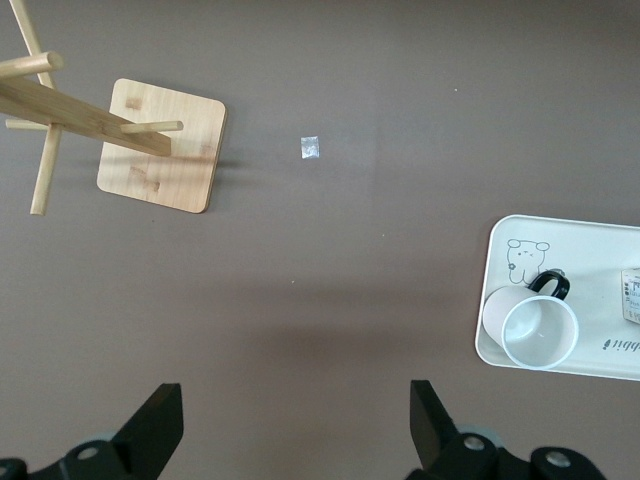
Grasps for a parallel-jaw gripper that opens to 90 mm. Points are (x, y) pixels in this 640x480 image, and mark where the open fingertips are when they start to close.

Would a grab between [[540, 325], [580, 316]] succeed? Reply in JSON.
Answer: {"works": true}

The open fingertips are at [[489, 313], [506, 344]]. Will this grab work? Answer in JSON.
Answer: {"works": false, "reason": "slips"}

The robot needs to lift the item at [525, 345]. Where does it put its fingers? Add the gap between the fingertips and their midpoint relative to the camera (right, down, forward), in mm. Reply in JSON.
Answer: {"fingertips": [[539, 319], [580, 317]], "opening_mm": 53, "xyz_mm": [308, 96, 500]}

